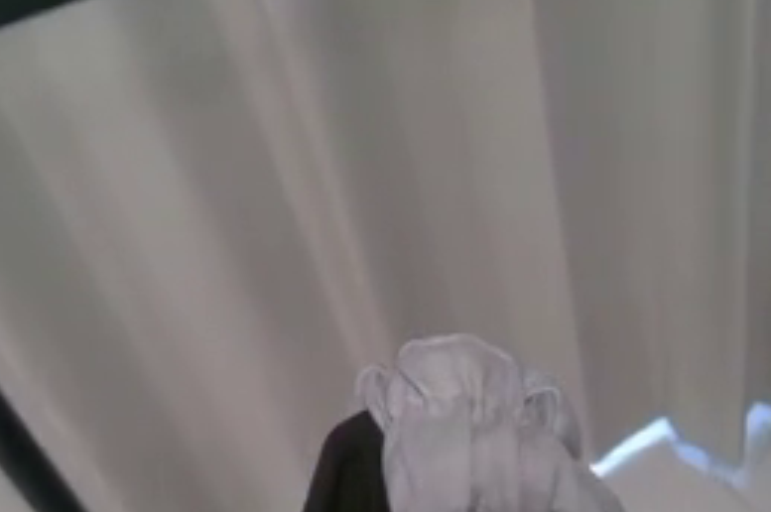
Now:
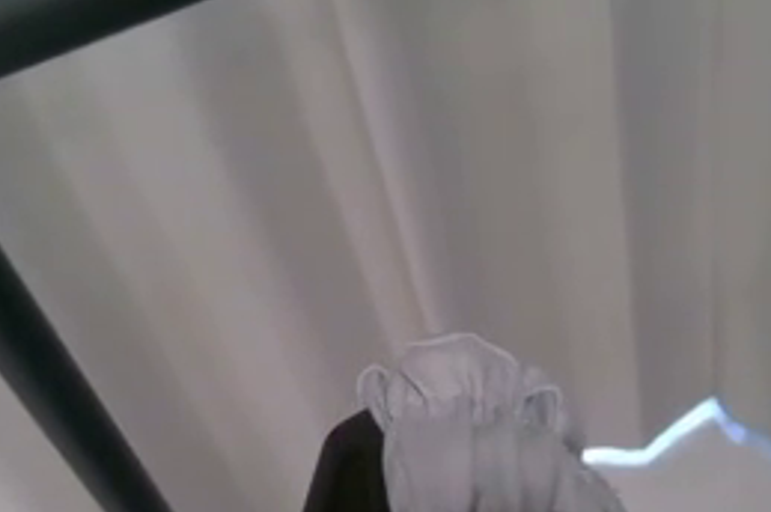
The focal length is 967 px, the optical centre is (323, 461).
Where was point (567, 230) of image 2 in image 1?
[512, 251]
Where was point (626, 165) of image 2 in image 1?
[565, 191]
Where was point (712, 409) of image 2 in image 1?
[664, 428]
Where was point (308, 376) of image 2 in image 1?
[270, 379]
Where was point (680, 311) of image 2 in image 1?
[625, 331]
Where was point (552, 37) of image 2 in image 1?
[489, 71]
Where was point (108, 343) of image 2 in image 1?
[83, 342]
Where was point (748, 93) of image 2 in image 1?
[677, 128]
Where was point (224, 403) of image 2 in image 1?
[194, 404]
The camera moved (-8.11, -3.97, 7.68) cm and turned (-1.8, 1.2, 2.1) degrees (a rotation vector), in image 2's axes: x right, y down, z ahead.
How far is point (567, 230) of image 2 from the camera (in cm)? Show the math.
Same point in image 1: (512, 251)
Lens distortion: small
Corrected for the turn = (512, 251) rotated by (1.8, -1.2, -2.1) degrees = (484, 213)
Disparity in x = 484 - 567 = -83 px
Pixels from centre = 484 - 323 = 161 px
Depth = (focal length × move right - pixels from centre × move ahead) / disparity = (967 × (-8.11) - 161 × 7.68) / (-83) = (-7842.37 - 1236.48) / (-83) = -9078.85 / (-83) = 109.4 cm
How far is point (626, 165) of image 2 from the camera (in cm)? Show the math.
Same point in image 1: (565, 191)
Lens distortion: small
Corrected for the turn = (565, 191) rotated by (1.8, -1.2, -2.1) degrees = (535, 151)
Disparity in x = 535 - 626 = -91 px
Pixels from centre = 535 - 323 = 212 px
Depth = (focal length × move right - pixels from centre × move ahead) / disparity = (967 × (-8.11) - 212 × 7.68) / (-91) = (-7842.37 - 1628.16) / (-91) = -9470.53 / (-91) = 104.1 cm
